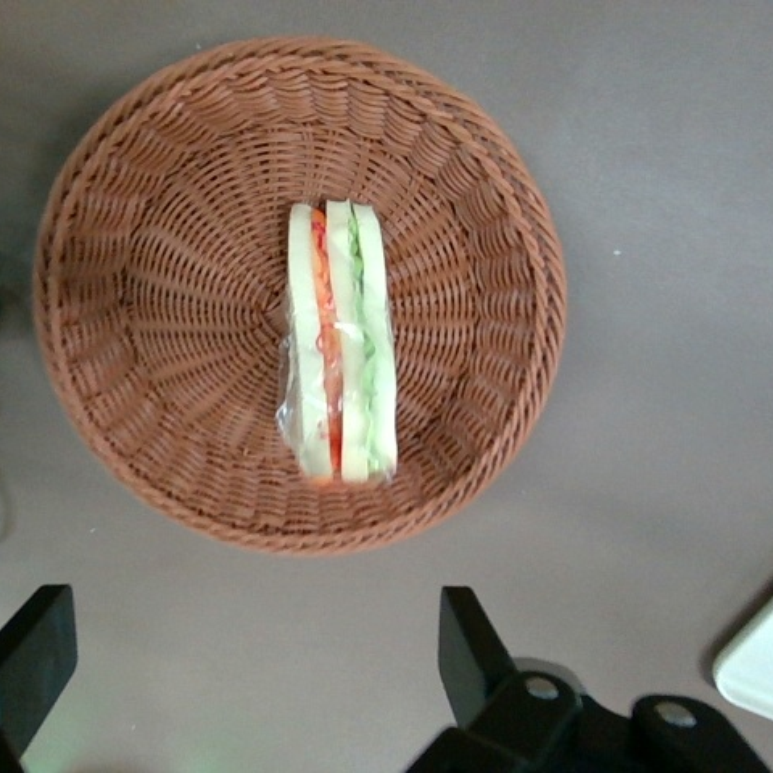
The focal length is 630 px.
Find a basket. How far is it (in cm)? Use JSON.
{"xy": [136, 242], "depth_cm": 37.6}
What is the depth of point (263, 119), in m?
0.338
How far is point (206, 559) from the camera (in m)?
0.478
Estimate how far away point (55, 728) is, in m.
0.568
